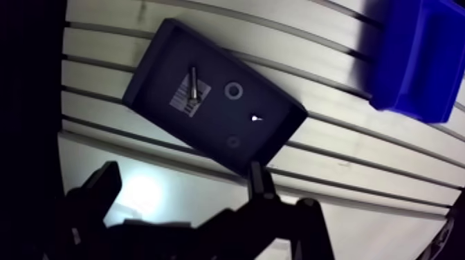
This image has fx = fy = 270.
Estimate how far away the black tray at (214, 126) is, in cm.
34.2
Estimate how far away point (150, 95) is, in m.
0.343
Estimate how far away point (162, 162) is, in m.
0.388
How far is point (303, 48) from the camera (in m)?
0.314
